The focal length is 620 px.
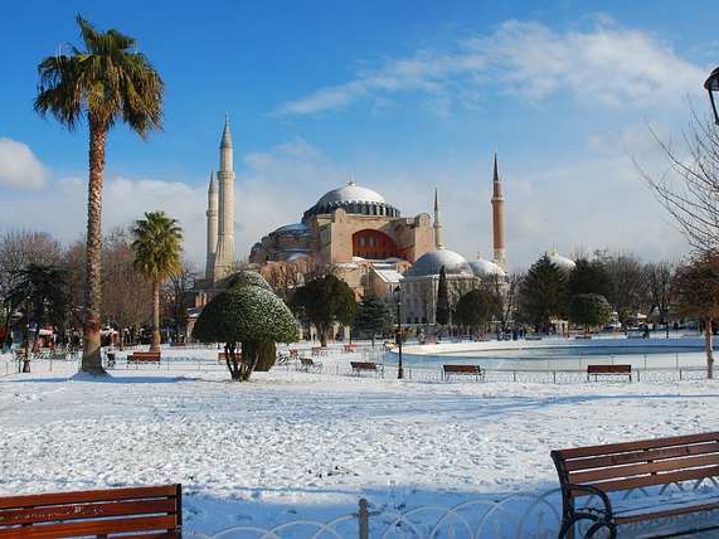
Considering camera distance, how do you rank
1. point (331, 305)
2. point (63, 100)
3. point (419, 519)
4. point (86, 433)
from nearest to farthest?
point (419, 519) < point (86, 433) < point (63, 100) < point (331, 305)

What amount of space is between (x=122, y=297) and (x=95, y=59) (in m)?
18.9

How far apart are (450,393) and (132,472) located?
709cm

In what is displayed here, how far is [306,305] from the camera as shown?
123 ft

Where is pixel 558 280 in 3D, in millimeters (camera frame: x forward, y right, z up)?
(50105, 16171, -876)

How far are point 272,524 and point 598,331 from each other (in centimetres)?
4557

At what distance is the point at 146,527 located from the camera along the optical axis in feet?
10.2

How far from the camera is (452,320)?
50185mm

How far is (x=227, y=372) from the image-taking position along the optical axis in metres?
18.3

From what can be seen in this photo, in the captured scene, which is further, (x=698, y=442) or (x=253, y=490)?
(x=253, y=490)

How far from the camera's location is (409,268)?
7193 cm

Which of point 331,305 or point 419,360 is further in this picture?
point 331,305

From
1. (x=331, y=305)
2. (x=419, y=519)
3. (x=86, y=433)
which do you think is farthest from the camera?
(x=331, y=305)

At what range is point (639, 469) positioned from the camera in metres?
4.04

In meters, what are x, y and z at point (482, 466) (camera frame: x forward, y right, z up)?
(5.85, 1.17, -1.86)

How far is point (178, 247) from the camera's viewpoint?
27.9 metres

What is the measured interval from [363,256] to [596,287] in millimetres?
36611

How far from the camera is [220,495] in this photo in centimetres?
508

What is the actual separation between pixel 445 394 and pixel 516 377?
19.5 ft

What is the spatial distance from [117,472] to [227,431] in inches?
76.8

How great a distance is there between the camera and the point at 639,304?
192 feet

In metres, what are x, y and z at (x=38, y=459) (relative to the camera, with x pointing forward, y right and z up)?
(6.49, -3.30, -1.95)

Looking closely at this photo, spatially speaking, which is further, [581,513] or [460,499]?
[460,499]
